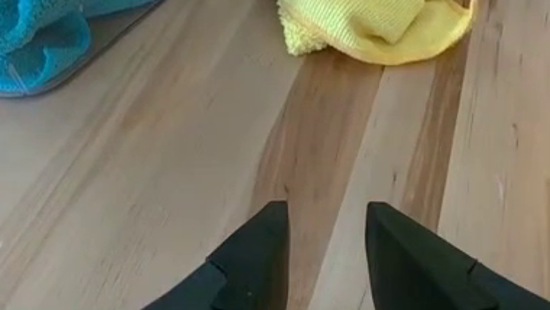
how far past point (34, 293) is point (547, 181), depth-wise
4.1 cm
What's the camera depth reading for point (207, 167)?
21.9 cm
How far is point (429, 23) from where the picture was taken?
27.0 cm
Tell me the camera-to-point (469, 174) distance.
22.3 cm
